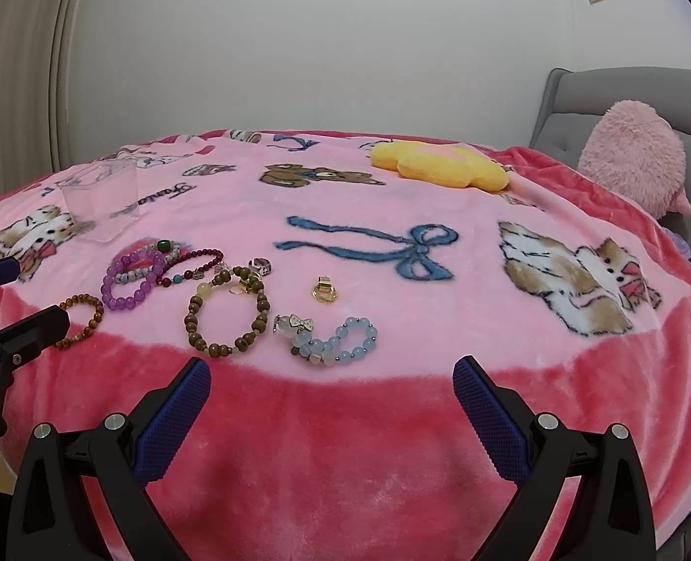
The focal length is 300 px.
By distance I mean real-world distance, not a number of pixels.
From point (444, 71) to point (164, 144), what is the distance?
1265mm

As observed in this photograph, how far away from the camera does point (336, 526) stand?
0.099 m

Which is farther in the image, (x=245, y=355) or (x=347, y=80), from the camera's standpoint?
(x=347, y=80)

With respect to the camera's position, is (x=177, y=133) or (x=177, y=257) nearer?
(x=177, y=257)

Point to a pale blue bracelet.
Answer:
(334,341)

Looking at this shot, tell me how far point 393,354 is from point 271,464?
0.101m

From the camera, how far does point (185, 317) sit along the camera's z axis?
181mm

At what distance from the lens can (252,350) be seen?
0.179 metres

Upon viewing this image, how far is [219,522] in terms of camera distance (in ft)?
0.306

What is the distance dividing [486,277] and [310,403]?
19.0cm

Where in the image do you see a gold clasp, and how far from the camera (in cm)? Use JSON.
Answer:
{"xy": [324, 291], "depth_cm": 22.8}

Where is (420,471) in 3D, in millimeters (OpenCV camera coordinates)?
(37, 93, 122)

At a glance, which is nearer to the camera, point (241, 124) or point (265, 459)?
point (265, 459)

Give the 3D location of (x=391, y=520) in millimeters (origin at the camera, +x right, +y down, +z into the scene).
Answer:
(22, 107, 101)

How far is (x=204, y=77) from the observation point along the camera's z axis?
3.836 feet

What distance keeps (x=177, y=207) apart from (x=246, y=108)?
120.6 centimetres

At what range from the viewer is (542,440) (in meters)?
0.058

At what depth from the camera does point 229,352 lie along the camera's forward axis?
0.559 feet

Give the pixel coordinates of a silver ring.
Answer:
[260, 265]

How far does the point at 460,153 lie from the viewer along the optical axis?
647mm
